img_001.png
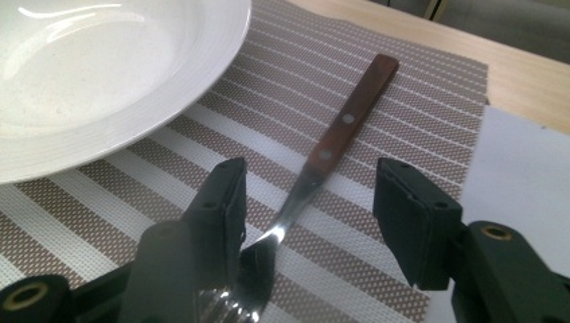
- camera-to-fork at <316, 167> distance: 14.0 cm
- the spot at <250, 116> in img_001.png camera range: 16.8 cm
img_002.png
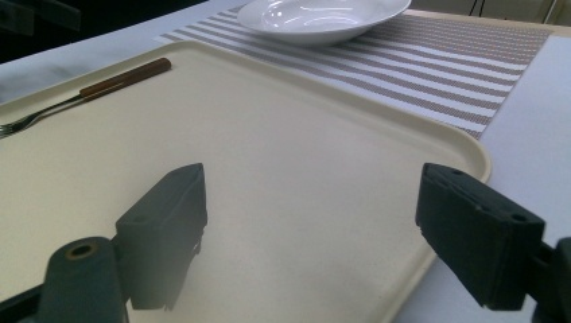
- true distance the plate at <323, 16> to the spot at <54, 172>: 36.7 cm
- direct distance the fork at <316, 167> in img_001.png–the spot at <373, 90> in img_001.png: 6.1 cm
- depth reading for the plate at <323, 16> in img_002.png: 41.2 cm
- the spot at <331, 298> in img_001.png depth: 11.8 cm
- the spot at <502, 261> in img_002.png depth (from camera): 6.4 cm
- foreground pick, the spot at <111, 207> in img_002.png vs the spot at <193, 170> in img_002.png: the spot at <193, 170> in img_002.png
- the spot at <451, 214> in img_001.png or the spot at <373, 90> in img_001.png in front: the spot at <451, 214> in img_001.png
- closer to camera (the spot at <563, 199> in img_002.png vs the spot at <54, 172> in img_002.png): the spot at <563, 199> in img_002.png
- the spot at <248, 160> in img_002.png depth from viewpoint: 20.2 cm
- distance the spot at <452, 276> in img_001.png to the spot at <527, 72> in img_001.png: 21.9 cm
